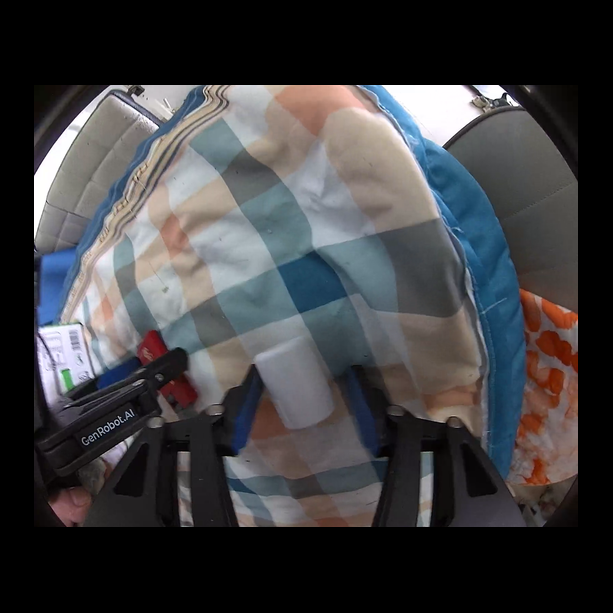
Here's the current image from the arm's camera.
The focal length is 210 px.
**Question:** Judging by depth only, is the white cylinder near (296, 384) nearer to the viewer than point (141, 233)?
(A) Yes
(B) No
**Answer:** A

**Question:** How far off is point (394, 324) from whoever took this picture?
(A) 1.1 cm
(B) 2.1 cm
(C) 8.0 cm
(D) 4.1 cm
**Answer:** C

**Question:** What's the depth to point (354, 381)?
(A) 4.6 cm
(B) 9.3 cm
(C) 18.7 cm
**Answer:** B

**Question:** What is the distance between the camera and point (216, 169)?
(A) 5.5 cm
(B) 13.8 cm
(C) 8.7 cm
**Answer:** C

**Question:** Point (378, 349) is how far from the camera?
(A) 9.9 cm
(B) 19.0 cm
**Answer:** A

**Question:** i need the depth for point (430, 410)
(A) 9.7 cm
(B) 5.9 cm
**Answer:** A

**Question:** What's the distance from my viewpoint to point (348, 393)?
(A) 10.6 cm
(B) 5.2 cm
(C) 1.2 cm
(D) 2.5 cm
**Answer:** A

